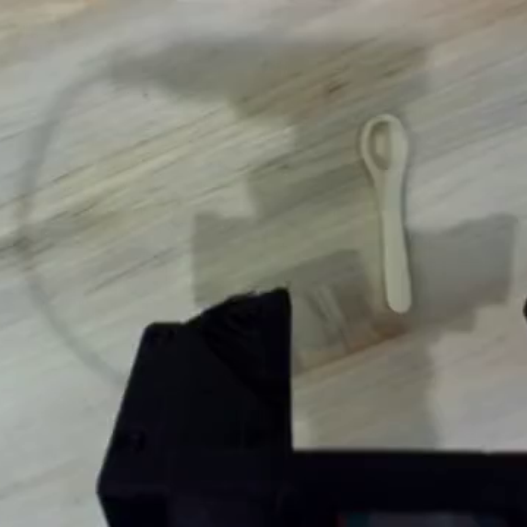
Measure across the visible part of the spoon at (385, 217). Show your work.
Actual size ≈ 10.7 cm
Edges: (383, 114), (387, 305)
Size in the image = √((387 - 383)² + (305 - 114)²) = 191 px
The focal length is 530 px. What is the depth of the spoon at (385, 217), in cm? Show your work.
Depth = focal length × actual size / size in the image = 530 × 10.7 / 191 = 29.7 cm
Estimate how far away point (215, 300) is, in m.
0.31
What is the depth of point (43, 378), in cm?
31.0
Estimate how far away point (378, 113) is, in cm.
29.1
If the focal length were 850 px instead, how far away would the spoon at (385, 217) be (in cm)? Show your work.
Depth = focal length × actual size / size in the image = 850 × 10.7 / 191 = 47.6 cm
